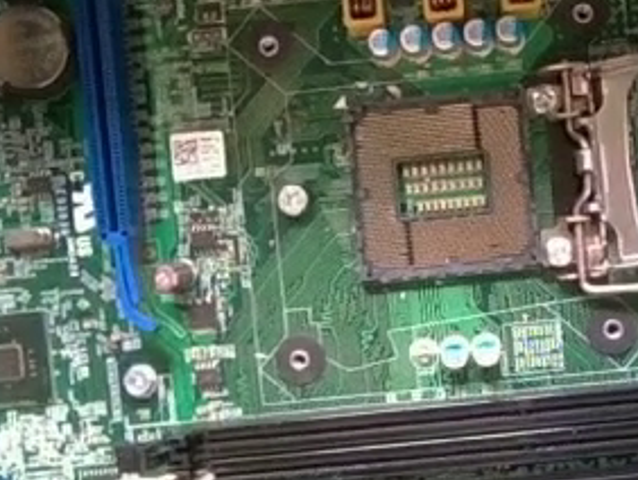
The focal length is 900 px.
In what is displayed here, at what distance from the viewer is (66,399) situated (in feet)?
0.738

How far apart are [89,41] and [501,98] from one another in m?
0.096

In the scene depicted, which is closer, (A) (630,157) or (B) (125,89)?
(A) (630,157)

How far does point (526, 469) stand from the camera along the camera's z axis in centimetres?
20.3

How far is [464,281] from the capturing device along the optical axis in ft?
0.690

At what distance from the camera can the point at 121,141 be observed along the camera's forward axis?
0.706 feet

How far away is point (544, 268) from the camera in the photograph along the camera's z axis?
8.13 inches

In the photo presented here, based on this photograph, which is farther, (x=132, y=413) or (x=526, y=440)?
(x=132, y=413)

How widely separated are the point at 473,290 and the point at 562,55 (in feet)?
0.195

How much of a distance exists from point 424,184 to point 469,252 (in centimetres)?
1.9

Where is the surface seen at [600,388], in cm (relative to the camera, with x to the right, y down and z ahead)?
(6.6, 3.5, 20.1)

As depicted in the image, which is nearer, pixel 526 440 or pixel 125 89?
pixel 526 440

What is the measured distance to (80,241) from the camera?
226 mm

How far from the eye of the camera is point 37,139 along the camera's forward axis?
22.9cm

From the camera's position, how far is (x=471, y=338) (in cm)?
20.9

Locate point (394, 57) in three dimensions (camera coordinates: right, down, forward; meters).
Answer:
(0.018, -0.043, 0.214)

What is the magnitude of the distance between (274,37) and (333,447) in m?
0.098

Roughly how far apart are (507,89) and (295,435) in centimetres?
9.5

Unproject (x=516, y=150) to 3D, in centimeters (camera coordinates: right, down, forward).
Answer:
(4.7, -2.1, 20.8)

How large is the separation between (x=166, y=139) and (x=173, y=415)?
0.066 metres

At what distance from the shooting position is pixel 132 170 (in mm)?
220
